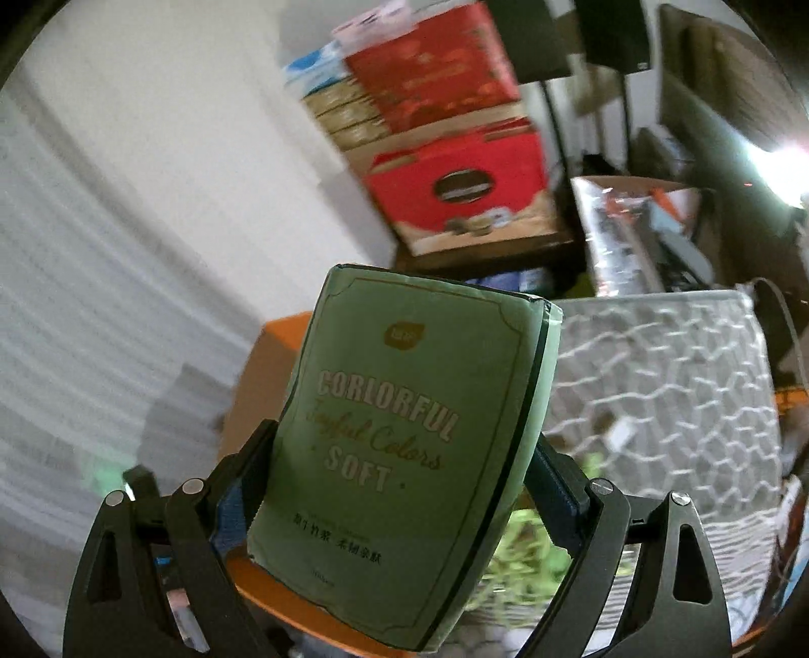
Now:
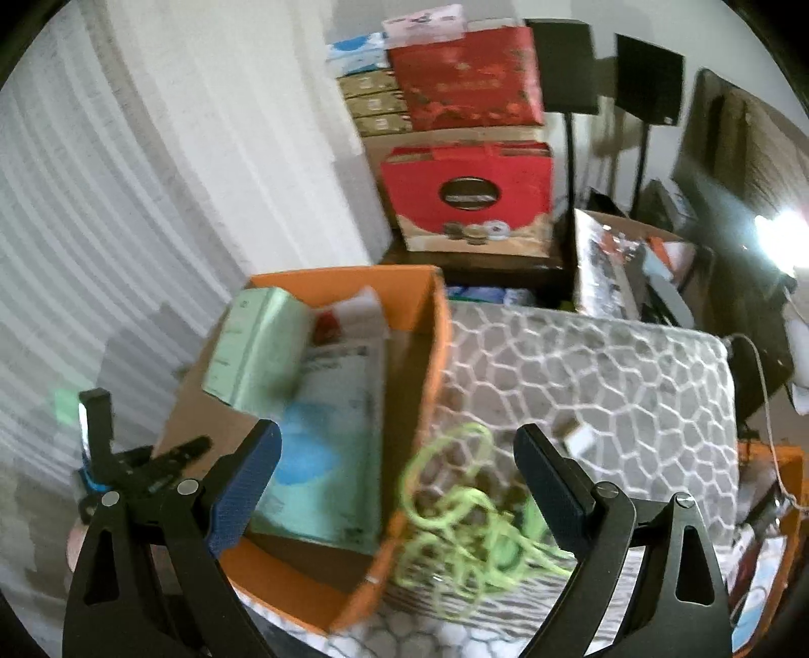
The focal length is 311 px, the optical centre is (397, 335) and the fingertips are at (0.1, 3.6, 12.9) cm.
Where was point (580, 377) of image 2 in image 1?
[611, 366]
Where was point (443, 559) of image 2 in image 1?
[501, 574]
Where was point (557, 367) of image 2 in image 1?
[586, 360]
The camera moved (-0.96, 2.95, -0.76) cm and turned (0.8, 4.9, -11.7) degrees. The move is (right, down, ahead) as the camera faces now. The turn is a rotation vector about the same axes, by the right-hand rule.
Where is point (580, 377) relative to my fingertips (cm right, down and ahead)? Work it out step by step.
In image 1: (611, 366)
Lens distortion: too large to triangulate
Depth by eye ≈ 26.5 cm
Right of the camera ≈ 18.0 cm
Down from the camera ≈ 4.2 cm
Offset = (right, down, depth) - fingertips = (18.0, 4.2, 26.5) - (0.1, 3.6, 12.9) = (17.9, 0.6, 13.6) cm
Between the fingers? no
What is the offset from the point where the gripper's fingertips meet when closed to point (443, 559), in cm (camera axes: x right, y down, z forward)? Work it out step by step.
In image 1: (501, 574)
Lens distortion: too large to triangulate
Depth by eye ≈ 20.2 cm
Right of the camera ≈ 3.7 cm
Down from the camera ≈ 18.1 cm
Offset = (right, down, depth) - fingertips = (3.7, 18.1, 20.2) - (0.1, 3.6, 12.9) = (3.6, 14.5, 7.3) cm
Between the fingers? no
